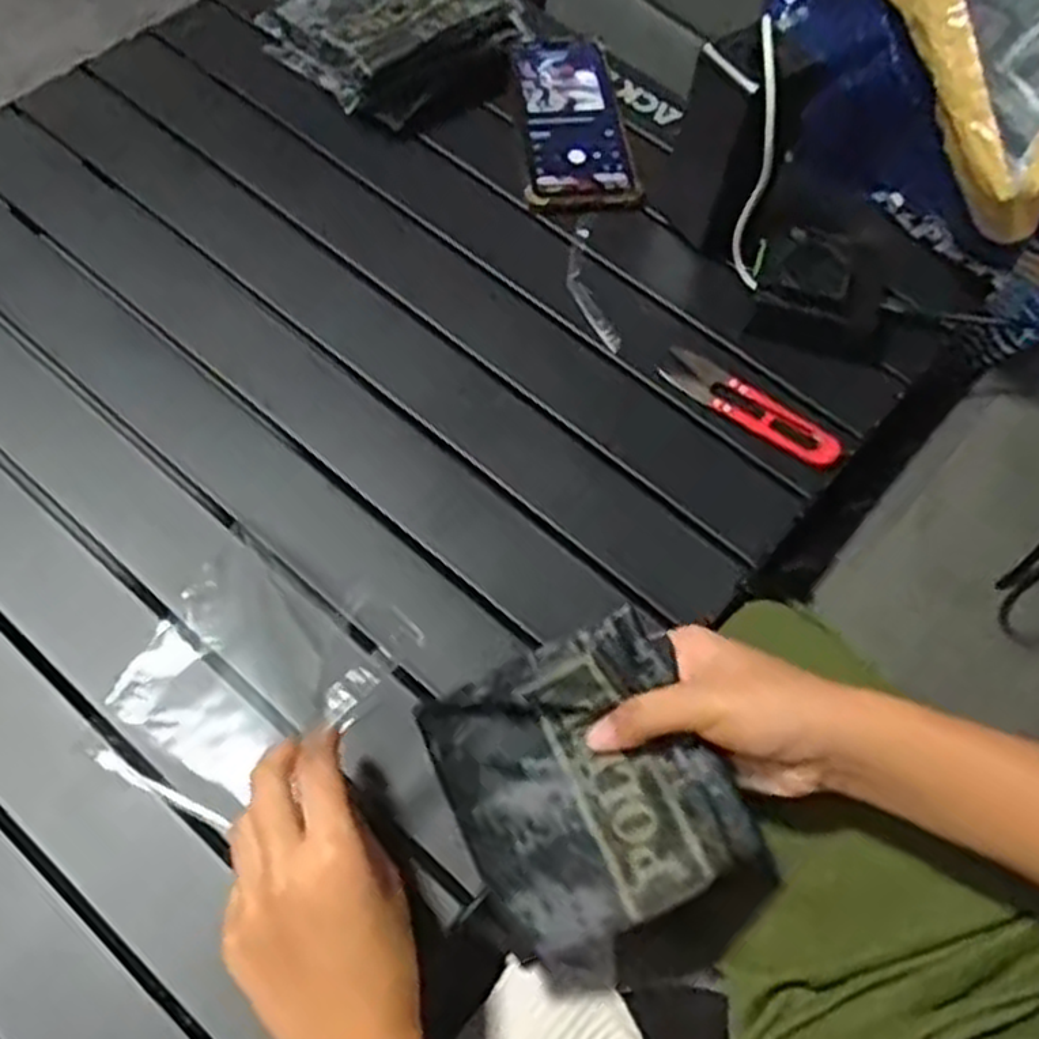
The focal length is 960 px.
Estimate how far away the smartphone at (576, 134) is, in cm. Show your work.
Edge pixels: (568, 39), (586, 210)
Actual span parallel to the image plane ≈ 12.3 cm
Apparent span = √((586 - 568)² + (210 - 39)²) = 172 px
Distance = focal length · actual span / apparent span = 960 · 12.3 / 172 = 68.7 cm
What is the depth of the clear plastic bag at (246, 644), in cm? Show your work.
Edge pixels: (377, 602), (200, 821)
Actual span parallel to the image plane ≈ 14.2 cm
Apparent span = √((377 - 200)² + (821 - 602)²) = 282 px
Distance = focal length · actual span / apparent span = 960 · 14.2 / 282 = 48.3 cm
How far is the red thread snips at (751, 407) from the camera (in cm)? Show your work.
Edge pixels: (668, 353), (843, 455)
Actual span parallel to the image plane ≈ 12.3 cm
Apparent span = √((843 - 668)² + (455 - 353)²) = 203 px
Distance = focal length · actual span / apparent span = 960 · 12.3 / 203 = 58.2 cm
